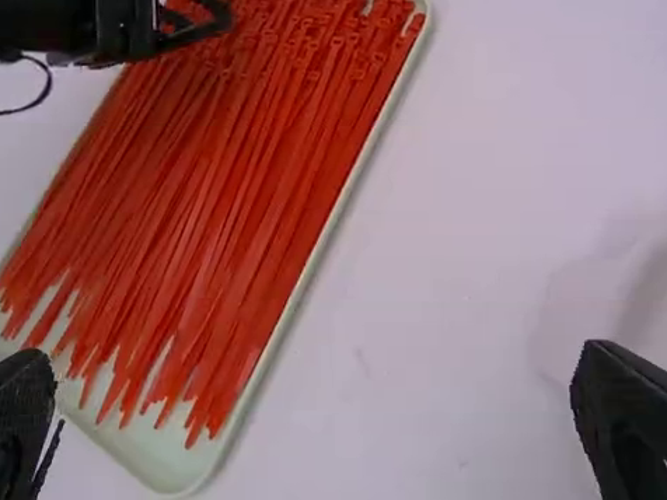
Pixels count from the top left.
So is the tray located at <152, 454> left of the fingers, or right of them? Answer: I'm going with left.
How far up or down in the gripper frame must the TCP shift to be aligned with the tray located at <152, 454>? Answer: 226 millimetres down relative to the gripper axis.
